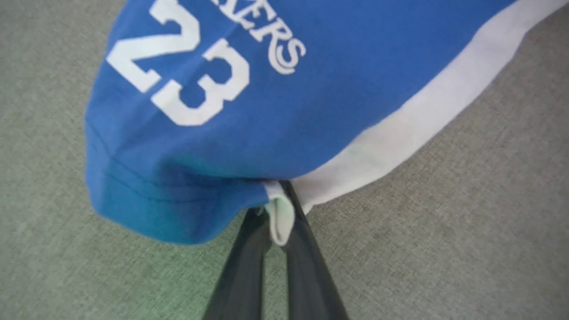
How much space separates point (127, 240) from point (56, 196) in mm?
45

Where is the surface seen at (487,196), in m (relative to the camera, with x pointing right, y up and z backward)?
(0.093, -0.019, -0.095)

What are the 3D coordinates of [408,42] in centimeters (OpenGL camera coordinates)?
(4.9, 4.4, -8.5)

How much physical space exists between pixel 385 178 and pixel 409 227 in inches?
0.96

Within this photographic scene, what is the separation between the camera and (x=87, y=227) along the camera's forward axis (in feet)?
0.323

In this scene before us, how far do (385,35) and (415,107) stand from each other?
32 mm

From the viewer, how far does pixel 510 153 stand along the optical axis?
0.315ft

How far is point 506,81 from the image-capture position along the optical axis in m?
0.096

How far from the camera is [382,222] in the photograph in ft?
0.308

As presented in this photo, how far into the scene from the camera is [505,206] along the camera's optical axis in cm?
9.6

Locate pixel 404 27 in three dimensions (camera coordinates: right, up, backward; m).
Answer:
(0.048, 0.050, -0.085)

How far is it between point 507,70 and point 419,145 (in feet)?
0.192

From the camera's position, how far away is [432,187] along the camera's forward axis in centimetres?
9.5

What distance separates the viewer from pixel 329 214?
9.4cm

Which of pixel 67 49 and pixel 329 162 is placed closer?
pixel 329 162

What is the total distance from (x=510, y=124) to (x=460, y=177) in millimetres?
36

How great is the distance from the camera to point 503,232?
3.78 inches

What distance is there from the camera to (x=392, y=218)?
0.308 ft

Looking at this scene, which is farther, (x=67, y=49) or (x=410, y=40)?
(x=67, y=49)

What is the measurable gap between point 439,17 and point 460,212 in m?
0.084
